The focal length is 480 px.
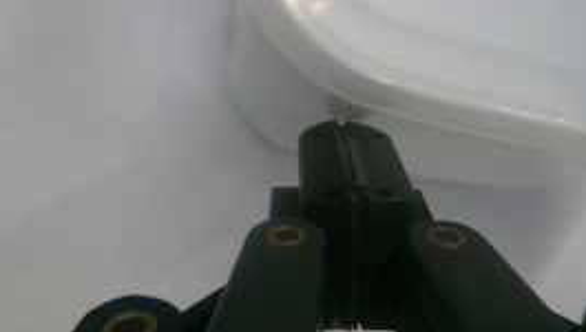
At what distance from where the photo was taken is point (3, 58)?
4.91 inches

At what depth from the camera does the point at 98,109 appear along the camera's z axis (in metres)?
0.129

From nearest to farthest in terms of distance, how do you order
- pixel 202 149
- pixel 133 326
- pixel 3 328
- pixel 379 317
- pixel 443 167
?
pixel 133 326, pixel 379 317, pixel 3 328, pixel 202 149, pixel 443 167

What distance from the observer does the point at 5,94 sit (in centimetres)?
12.3

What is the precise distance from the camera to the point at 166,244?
0.413 ft

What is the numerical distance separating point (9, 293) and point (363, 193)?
0.088 meters

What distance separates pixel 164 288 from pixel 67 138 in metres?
0.046

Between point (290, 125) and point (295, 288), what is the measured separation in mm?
73

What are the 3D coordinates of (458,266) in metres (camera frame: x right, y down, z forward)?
(0.024, 0.015, 0.069)

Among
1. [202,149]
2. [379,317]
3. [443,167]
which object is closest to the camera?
[379,317]

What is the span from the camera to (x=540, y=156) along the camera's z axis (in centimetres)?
16.7

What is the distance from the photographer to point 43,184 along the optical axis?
12.1 centimetres

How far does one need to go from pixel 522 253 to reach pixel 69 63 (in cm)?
15.0

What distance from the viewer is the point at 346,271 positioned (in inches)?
3.30

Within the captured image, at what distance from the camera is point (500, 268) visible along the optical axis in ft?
0.222

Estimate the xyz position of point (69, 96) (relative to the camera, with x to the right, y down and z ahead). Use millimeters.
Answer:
(-59, -18, 127)

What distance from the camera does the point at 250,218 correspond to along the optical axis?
13.3cm

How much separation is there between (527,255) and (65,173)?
0.470 ft

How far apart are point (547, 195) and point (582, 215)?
0.017 metres

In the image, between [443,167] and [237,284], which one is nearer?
[237,284]

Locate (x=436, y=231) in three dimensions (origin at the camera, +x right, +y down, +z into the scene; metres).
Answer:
(0.024, 0.011, 0.077)

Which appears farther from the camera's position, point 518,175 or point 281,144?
point 518,175

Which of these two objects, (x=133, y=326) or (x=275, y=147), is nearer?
(x=133, y=326)
